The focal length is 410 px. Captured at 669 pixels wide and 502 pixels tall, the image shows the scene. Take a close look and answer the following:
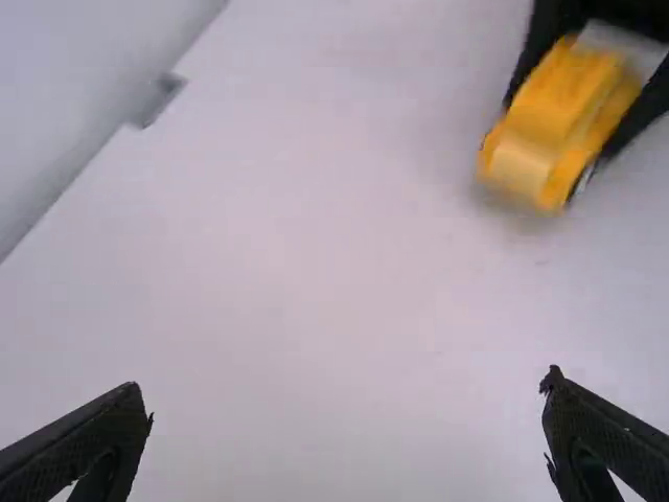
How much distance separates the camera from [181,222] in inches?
12.53

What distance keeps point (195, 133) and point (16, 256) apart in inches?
7.16

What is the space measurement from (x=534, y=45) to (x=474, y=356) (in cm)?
18.0

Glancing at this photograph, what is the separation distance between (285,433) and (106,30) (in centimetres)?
37.7

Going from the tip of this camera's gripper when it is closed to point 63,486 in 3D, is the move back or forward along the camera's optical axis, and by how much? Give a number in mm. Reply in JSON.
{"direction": "back", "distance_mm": 26}

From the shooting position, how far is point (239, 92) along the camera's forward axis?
1.214ft

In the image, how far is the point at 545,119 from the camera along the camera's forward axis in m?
0.204

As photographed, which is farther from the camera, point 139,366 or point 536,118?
point 139,366

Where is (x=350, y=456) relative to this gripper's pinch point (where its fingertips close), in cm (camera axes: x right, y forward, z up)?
(0.3, 12.9, -7.6)

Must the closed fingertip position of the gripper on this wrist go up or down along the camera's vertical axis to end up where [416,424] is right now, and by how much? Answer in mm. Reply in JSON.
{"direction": "down", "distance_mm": 59}

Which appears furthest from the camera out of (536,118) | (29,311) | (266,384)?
(29,311)

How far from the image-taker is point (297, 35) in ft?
1.276

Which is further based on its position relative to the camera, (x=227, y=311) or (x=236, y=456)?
(x=227, y=311)

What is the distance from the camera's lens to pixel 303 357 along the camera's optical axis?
25.3cm

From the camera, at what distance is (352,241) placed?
28.1 centimetres

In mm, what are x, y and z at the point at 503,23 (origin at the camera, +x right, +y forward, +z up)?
(135, 341, 195)

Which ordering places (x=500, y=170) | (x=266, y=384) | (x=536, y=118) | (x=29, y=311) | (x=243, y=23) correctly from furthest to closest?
(x=243, y=23), (x=29, y=311), (x=266, y=384), (x=500, y=170), (x=536, y=118)

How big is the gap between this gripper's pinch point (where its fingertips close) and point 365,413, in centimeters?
14.8

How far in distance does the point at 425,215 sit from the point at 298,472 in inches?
6.94

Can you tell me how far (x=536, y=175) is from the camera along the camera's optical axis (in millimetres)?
216

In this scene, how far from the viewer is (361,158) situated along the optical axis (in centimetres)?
31.0

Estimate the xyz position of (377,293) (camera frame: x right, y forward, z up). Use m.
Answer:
(0.022, 0.261, -0.024)

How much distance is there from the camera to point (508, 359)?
22.9cm

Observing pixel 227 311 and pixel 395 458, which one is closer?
pixel 395 458

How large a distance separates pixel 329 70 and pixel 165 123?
15.8 cm

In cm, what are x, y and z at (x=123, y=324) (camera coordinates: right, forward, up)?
(-15.6, 28.8, -5.0)

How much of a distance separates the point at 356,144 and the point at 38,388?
287mm
